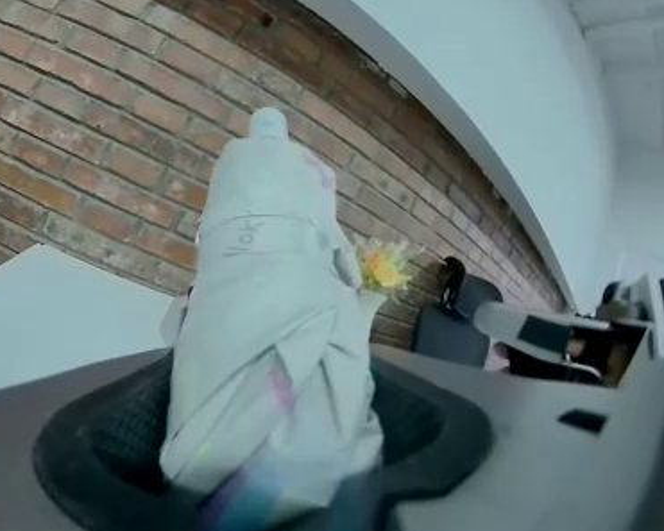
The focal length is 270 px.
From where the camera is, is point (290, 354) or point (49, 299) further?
point (49, 299)

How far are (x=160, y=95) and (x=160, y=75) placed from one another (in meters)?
0.041

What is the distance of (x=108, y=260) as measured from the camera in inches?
16.76

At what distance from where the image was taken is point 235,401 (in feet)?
0.208

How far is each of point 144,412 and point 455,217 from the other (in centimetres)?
98.6

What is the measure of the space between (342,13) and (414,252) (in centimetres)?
66.7

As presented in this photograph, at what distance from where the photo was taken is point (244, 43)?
1.359 ft

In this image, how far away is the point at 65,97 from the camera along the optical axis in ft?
0.913

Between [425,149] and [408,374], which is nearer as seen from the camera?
[408,374]

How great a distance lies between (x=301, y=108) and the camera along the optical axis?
1.720ft

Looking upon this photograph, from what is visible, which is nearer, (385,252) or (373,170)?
(385,252)

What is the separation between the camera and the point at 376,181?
68.7cm

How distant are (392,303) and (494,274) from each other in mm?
629

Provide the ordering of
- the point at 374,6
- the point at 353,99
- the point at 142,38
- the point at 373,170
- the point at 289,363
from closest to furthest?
the point at 289,363, the point at 142,38, the point at 374,6, the point at 353,99, the point at 373,170

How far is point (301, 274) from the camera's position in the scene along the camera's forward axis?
8.3cm

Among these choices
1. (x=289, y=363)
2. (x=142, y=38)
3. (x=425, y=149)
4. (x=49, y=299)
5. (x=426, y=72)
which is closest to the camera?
(x=289, y=363)

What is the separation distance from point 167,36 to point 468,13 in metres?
0.759

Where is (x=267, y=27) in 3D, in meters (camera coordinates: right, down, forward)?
(-0.112, -0.499, 0.423)

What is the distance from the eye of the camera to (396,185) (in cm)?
72.6

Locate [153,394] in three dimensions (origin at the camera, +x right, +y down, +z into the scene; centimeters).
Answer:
(-4.8, 3.9, 6.4)

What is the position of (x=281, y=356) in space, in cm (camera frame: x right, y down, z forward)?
(-1.2, 2.4, 6.9)

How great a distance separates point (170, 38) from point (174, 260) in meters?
0.460

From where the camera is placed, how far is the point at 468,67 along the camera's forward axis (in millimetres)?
564
